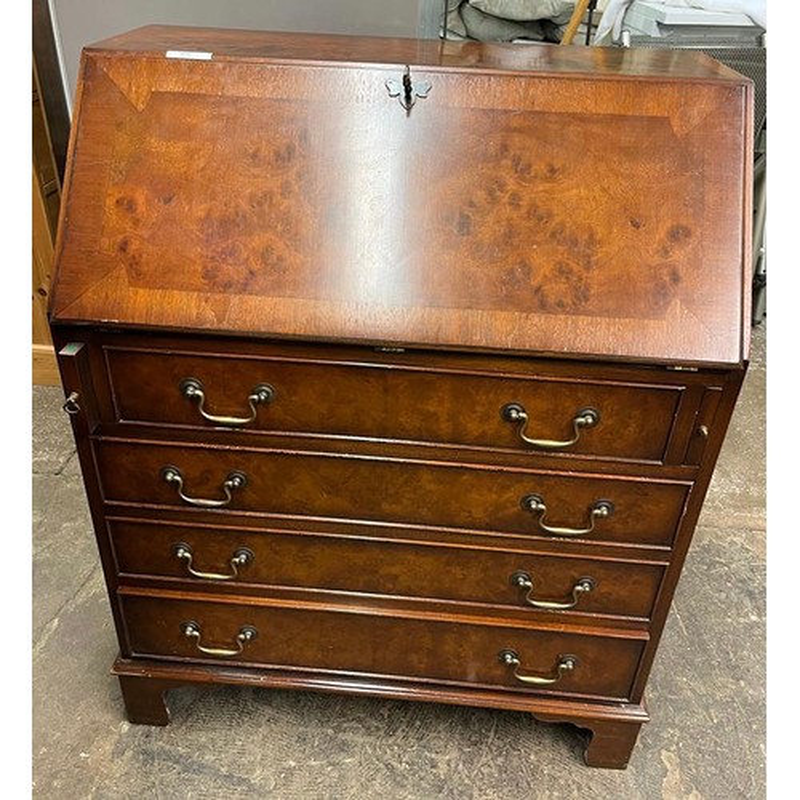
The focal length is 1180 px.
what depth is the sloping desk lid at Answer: about 1.36 meters
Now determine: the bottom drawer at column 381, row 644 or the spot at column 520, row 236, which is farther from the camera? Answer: the bottom drawer at column 381, row 644
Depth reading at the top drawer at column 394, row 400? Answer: about 1.36 meters
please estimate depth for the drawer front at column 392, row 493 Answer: about 1.43 meters
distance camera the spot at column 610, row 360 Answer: about 1.30 meters
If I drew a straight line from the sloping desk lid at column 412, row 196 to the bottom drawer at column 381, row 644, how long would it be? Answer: about 0.59 meters
